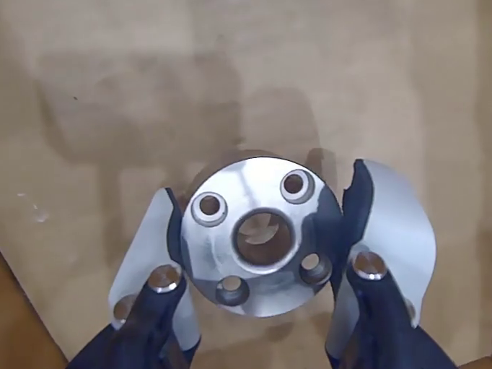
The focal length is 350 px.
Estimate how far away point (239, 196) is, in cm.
10.6
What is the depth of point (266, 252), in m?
0.114
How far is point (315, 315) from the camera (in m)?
0.169
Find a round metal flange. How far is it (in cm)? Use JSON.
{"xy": [232, 217], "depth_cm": 10.7}
